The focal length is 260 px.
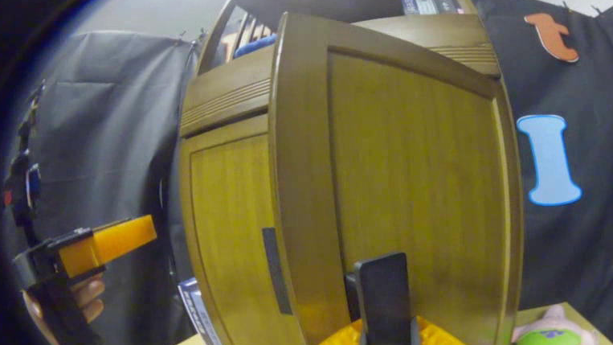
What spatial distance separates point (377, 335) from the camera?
103 mm

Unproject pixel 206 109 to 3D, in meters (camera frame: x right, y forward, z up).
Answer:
(-0.199, 0.462, 0.139)

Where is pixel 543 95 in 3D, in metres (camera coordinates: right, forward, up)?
(0.707, 0.535, 0.336)

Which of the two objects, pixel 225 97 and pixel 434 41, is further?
pixel 225 97

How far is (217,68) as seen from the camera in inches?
18.77

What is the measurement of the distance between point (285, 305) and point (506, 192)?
0.367 metres

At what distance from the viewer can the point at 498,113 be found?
25.5cm

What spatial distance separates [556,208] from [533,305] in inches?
14.98

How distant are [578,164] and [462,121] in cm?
68.3

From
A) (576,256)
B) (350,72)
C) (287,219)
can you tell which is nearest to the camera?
(287,219)

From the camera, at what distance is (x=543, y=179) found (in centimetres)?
51.0

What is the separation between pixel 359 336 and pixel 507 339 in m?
0.359

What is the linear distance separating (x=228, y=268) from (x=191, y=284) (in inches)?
6.85

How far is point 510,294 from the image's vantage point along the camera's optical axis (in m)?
0.232

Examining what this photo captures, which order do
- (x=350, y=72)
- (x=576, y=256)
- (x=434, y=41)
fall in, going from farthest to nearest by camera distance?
(x=576, y=256) > (x=434, y=41) > (x=350, y=72)

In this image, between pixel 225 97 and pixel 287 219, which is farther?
pixel 225 97

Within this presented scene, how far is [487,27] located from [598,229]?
0.903m

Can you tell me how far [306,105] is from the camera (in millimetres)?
158

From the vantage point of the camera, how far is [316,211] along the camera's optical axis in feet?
0.494

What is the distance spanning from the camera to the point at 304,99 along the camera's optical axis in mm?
157

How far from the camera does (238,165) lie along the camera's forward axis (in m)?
0.427

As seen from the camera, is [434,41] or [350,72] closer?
[350,72]

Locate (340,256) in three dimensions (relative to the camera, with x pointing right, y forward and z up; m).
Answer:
(0.019, 0.150, -0.058)
